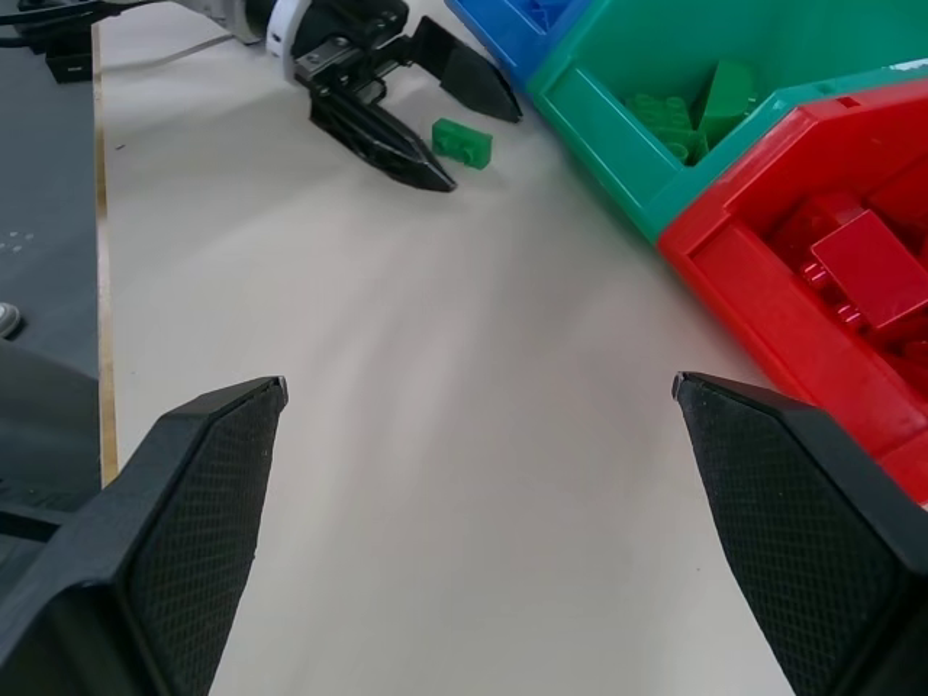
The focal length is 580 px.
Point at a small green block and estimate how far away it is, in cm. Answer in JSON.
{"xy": [456, 141], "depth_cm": 29.2}
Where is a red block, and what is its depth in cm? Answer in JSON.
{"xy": [838, 158], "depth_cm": 21.0}
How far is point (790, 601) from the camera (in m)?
0.070
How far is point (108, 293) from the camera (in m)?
0.235
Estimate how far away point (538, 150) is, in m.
0.307
